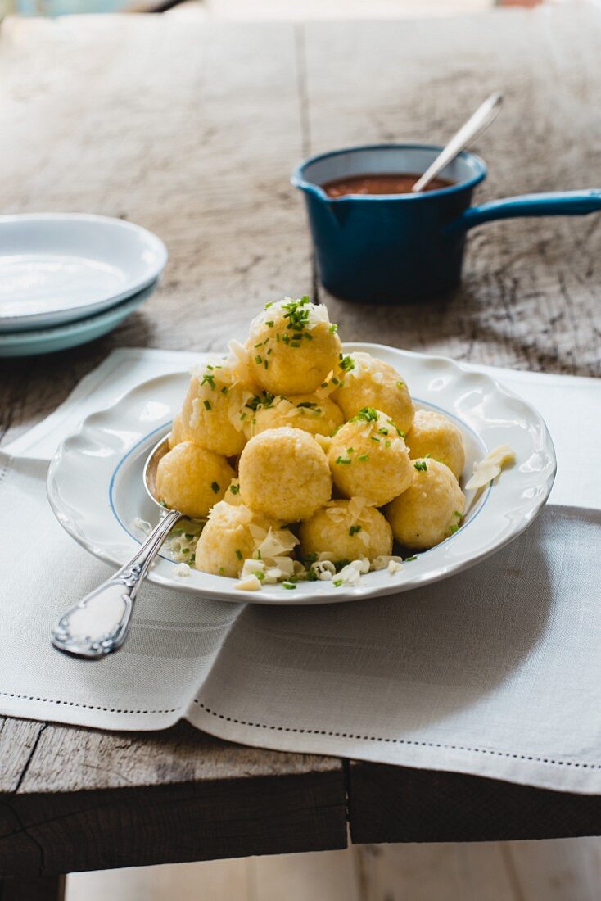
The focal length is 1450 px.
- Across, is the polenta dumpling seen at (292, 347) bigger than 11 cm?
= no
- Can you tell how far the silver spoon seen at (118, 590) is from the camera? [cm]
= 69.9
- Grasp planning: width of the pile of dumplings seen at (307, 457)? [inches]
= 6.3
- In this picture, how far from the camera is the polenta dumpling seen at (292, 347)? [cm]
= 78.1
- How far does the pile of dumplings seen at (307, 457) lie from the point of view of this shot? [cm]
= 74.2
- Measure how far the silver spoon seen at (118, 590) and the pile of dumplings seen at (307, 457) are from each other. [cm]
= 12.0
